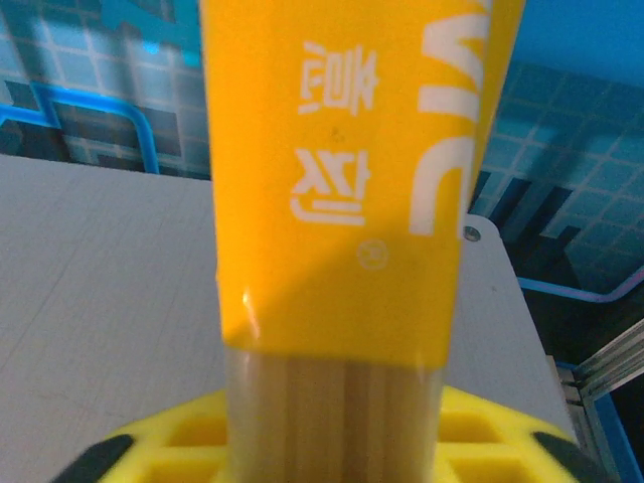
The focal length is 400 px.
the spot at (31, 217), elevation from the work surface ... 0.0 centimetres.
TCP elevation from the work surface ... 7.1 centimetres.
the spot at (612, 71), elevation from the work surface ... 5.8 centimetres.
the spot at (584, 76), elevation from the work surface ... 5.0 centimetres.
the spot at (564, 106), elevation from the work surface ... 2.3 centimetres.
